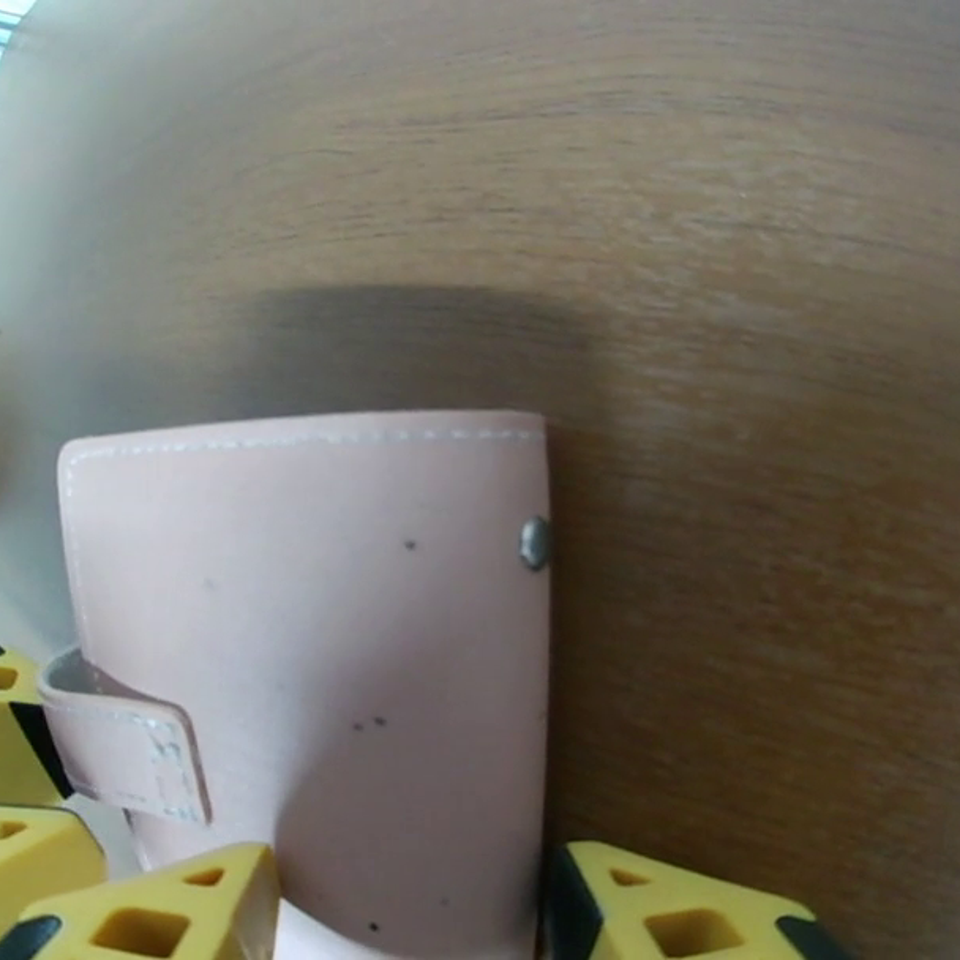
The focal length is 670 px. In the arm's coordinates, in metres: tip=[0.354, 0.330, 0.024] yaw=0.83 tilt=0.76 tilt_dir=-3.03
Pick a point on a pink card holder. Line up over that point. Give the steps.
Pink card holder: at (307, 665)
Going straight down, the gripper lands at: (455, 856)
Offset right in the picture ≈ -0.010 m
Offset up in the picture ≈ 0.032 m
Picture right, in the arm's axes = (cos(yaw), sin(yaw)) = (cos(0.83), sin(0.83)) = (0.675, 0.738)
Picture up, in the arm's axes = (-sin(yaw), cos(yaw)) = (-0.738, 0.675)
Move = offset right × picture right + offset up × picture up = -0.010 × (0.675, 0.738) + 0.032 × (-0.738, 0.675) = (-0.030, 0.014) m
Target = tip + move = (0.354, 0.330) + (-0.030, 0.014) = (0.324, 0.344) m
Distance to move = √((-0.030)² + 0.014²) = 0.033 m
Lined up before the move (within 0.02 m)? 0.033 ≥ 0.02, so no
